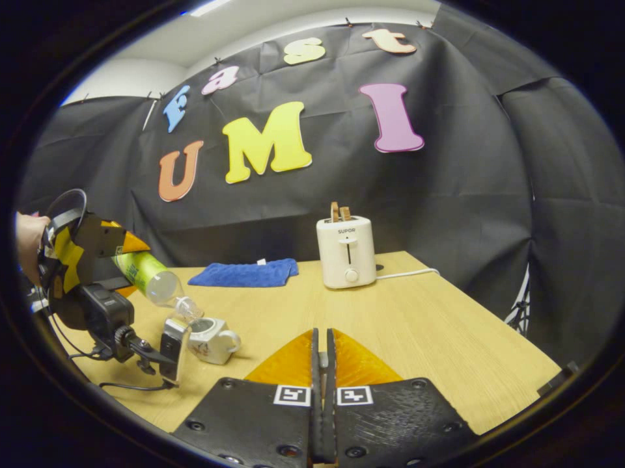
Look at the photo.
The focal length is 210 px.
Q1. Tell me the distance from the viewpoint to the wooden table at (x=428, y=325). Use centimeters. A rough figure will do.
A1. 24

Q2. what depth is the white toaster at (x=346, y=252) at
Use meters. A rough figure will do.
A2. 0.43

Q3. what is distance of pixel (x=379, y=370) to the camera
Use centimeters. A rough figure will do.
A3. 8

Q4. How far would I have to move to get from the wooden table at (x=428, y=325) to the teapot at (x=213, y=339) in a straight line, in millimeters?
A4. 297

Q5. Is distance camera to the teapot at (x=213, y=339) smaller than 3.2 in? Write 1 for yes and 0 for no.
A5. 0

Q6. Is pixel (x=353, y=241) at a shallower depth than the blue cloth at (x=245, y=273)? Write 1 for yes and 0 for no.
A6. 1

